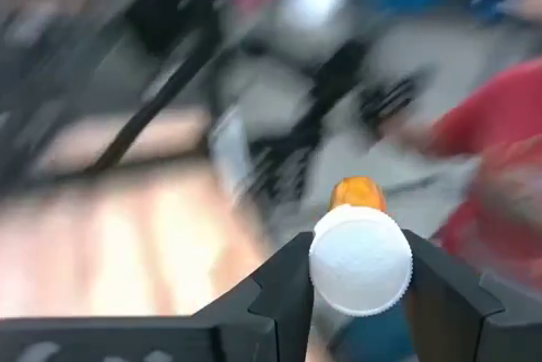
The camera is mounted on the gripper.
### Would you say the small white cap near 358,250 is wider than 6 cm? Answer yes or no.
no

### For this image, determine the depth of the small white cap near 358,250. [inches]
3.3

